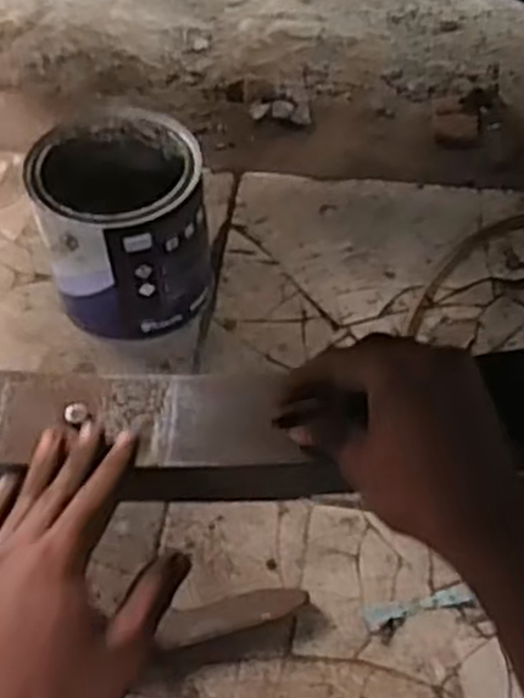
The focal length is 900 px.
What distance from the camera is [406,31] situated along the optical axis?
1.12 m

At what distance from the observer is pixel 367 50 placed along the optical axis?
1.09m

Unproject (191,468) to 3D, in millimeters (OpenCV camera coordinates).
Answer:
(-38, 66, 500)

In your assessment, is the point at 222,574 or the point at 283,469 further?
the point at 222,574

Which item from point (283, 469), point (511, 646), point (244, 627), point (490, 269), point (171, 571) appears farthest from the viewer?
point (490, 269)

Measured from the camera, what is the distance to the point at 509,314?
0.85m

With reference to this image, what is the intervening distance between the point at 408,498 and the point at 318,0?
3.017 ft

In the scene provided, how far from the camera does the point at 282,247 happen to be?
0.92 m

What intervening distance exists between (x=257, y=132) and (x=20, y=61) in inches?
11.65

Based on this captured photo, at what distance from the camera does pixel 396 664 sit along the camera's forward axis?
2.180ft

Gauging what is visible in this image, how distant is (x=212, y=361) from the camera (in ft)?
2.75

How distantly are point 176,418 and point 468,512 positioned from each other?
18.1cm

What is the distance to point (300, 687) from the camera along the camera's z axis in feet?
2.15

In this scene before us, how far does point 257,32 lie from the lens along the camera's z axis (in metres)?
1.11

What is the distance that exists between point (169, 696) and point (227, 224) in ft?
1.57

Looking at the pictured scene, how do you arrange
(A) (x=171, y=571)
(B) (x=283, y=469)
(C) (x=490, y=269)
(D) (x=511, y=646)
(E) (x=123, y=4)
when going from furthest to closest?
(E) (x=123, y=4) > (C) (x=490, y=269) > (B) (x=283, y=469) > (A) (x=171, y=571) > (D) (x=511, y=646)

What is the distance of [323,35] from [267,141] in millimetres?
187

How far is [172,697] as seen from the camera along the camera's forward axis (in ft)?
2.15

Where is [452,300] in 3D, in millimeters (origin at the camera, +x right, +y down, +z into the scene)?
(186, -47, 870)

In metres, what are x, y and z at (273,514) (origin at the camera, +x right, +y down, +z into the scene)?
(0.010, 0.138, 0.748)

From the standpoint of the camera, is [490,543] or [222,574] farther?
[222,574]

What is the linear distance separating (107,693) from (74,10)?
37.51 inches

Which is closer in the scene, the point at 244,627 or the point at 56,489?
the point at 56,489
